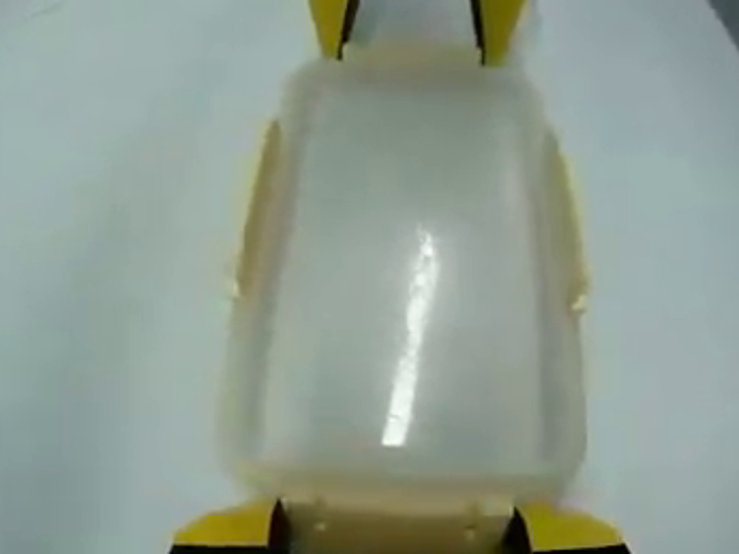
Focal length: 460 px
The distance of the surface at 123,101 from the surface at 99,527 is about 20 cm.
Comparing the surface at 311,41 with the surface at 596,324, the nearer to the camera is the surface at 596,324.
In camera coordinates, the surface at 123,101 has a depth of 21 cm.
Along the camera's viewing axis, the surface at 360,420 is 13 cm out.
